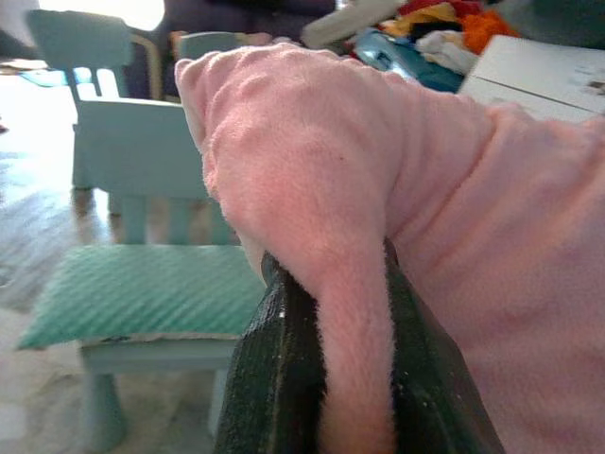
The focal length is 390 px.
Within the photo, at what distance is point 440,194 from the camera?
111 millimetres

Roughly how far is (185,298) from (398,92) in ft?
1.871

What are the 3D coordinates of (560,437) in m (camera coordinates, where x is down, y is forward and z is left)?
(0.044, 0.080, -0.052)

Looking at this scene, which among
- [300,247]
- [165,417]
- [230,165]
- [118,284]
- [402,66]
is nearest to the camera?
[300,247]

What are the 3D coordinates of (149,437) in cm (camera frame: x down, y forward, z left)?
(42.2, 76.5, 31.6)

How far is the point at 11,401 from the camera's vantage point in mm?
788

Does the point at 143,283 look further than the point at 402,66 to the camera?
No

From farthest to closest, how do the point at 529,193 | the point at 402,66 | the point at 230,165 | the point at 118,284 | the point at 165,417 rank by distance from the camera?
the point at 402,66 → the point at 165,417 → the point at 118,284 → the point at 529,193 → the point at 230,165

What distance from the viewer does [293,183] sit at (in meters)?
0.068

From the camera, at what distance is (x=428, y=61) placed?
39.85 inches

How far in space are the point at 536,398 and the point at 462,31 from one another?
1.179 meters

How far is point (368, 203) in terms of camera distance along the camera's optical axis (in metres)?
0.069

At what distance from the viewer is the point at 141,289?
615mm

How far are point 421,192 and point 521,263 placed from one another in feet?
0.103

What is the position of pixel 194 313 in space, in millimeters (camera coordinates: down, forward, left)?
(137, 606, 178)

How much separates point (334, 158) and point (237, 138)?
0.028m

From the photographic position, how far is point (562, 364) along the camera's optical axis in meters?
0.085

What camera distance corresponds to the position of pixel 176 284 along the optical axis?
2.084 feet

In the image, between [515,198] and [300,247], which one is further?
[515,198]

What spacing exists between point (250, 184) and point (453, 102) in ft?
0.271

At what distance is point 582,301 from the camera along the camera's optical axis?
8.8 cm

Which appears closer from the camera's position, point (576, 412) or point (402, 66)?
point (576, 412)
